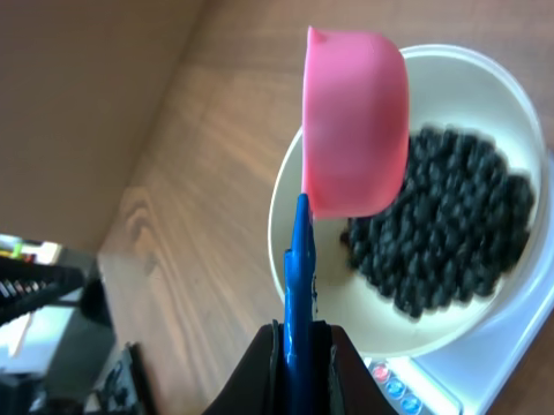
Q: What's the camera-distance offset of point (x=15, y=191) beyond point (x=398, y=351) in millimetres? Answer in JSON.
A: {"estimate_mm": 663}
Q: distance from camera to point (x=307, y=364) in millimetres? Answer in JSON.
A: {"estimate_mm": 75}
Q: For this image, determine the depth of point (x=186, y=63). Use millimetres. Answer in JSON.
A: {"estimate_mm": 813}
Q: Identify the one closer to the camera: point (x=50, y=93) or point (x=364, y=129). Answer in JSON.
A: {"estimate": "point (x=364, y=129)"}
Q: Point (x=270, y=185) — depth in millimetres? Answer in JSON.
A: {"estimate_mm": 455}
